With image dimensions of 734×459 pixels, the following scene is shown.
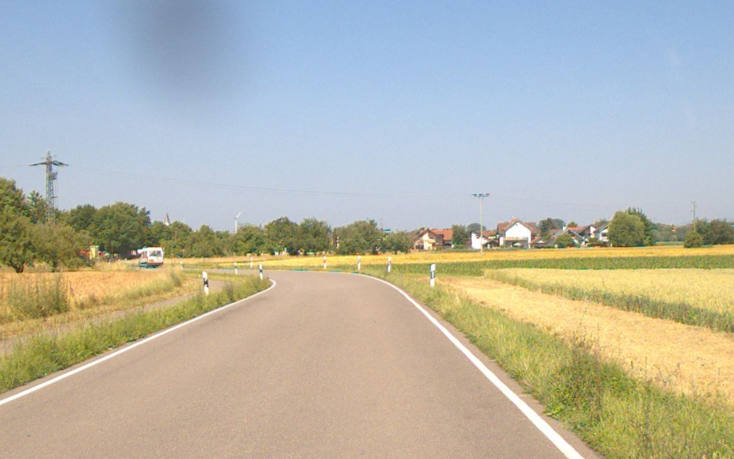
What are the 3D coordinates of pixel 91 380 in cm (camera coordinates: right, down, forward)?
(-353, 184, 1411)

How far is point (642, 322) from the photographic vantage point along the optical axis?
28956 millimetres

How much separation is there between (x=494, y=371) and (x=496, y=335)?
7.62ft

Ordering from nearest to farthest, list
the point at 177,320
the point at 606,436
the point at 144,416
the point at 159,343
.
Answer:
the point at 606,436 → the point at 144,416 → the point at 159,343 → the point at 177,320

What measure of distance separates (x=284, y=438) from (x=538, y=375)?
13.0ft

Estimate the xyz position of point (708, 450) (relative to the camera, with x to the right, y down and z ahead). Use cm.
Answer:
(211, 131, 677)

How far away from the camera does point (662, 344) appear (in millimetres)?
22082

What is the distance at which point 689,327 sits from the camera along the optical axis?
27.2 metres

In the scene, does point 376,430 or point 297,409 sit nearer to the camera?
point 376,430

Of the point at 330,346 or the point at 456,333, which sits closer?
the point at 330,346

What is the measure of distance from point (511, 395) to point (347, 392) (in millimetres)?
1745

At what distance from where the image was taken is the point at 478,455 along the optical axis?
326 inches

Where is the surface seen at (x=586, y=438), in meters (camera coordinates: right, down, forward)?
(1.79, 1.62, 8.93)

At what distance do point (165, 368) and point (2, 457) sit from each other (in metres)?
6.22

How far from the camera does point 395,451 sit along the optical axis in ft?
27.4

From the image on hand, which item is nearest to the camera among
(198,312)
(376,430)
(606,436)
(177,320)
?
(606,436)

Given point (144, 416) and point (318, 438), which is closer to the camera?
point (318, 438)

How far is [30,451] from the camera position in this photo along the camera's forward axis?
8678mm

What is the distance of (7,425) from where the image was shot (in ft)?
34.1

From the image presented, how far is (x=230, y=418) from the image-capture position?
32.9 ft

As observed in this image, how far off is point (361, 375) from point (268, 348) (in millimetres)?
4038

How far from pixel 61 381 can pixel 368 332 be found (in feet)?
23.3

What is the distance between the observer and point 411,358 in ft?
51.6
